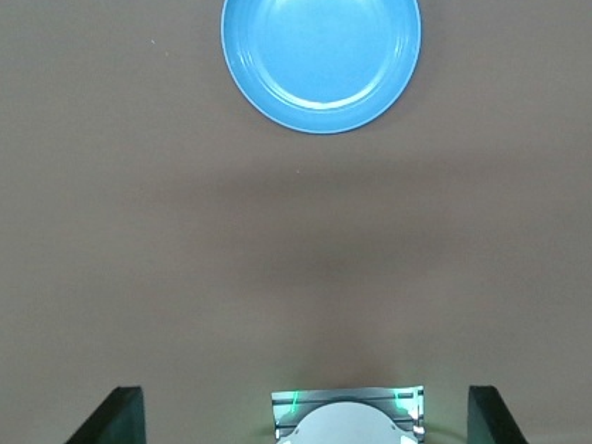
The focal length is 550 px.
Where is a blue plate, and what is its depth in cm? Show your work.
Pixel: (322, 29)
Endpoints: (221, 31), (421, 31)
Size in pixels = 421 − 221 = 200 px
Actual size ≈ 19.7 cm
Depth = focal length × actual size ÷ size in pixels = 550 × 19.7 ÷ 200 = 54.2 cm
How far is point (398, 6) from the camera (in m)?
0.544
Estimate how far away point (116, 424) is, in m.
0.131
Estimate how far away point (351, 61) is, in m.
0.563
